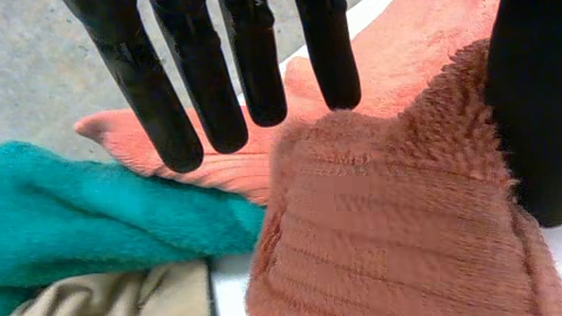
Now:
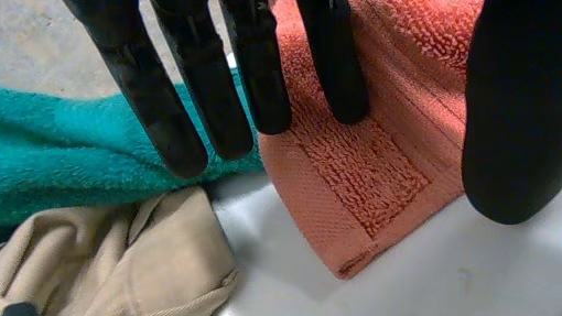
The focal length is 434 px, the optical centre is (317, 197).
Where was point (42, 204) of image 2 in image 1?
[64, 271]
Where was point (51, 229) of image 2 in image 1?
[70, 293]
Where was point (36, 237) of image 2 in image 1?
[58, 301]
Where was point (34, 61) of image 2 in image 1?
[72, 87]
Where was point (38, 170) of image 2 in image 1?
[62, 244]
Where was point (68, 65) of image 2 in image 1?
[103, 92]
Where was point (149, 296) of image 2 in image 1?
out of view
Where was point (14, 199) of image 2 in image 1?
[41, 267]
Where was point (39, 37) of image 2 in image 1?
[77, 67]
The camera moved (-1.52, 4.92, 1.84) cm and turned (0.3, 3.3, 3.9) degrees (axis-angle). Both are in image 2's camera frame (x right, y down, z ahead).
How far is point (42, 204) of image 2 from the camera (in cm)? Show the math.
In image 1: (64, 271)
Lens distortion: small
With the camera's turn undone = (64, 271) rotated by (-0.3, -3.3, -3.9) degrees = (35, 295)
Shift in y = 295 - 204 = 91 px
Pixels from centre = 295 - 197 = 98 px
Depth = (focal length * move down - pixels from centre * move ahead) / shift = (434 * 4.92 - 98 * 1.84) / 91 = (2135.28 - 180.32) / 91 = 1954.96 / 91 = 21.5 cm
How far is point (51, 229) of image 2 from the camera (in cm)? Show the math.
In image 1: (70, 293)
Lens distortion: small
With the camera's turn undone = (70, 293) rotated by (-0.3, -3.3, -3.9) degrees = (43, 317)
Shift in y = 317 - 229 = 88 px
Pixels from centre = 317 - 197 = 120 px
Depth = (focal length * move down - pixels from centre * move ahead) / shift = (434 * 4.92 - 120 * 1.84) / 88 = (2135.28 - 220.8) / 88 = 1914.48 / 88 = 21.8 cm
